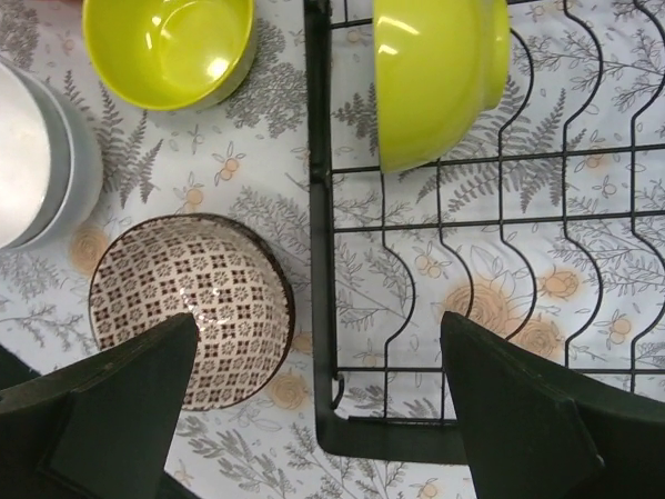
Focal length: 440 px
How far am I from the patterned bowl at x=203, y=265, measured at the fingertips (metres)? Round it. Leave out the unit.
0.12
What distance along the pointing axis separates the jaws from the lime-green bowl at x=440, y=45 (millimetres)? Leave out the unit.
98
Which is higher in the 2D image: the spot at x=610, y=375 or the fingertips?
The fingertips
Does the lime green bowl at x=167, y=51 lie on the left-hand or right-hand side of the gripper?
left
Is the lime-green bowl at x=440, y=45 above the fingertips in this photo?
Yes
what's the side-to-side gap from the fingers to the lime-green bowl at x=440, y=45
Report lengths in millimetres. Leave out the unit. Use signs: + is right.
+48
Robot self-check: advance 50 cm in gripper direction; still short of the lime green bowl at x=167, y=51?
No
